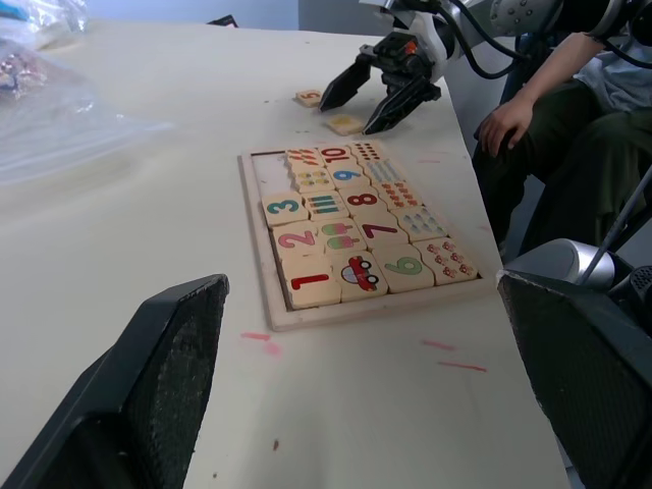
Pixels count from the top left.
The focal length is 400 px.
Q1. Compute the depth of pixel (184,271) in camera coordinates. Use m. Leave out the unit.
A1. 0.228

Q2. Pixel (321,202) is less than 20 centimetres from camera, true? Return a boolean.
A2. False

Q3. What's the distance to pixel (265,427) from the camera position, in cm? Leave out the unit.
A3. 16.0

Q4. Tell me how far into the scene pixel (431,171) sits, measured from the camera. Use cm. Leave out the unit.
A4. 33.9

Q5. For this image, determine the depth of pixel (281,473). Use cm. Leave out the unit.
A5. 14.7

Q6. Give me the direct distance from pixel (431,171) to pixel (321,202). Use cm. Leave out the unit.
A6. 11.1

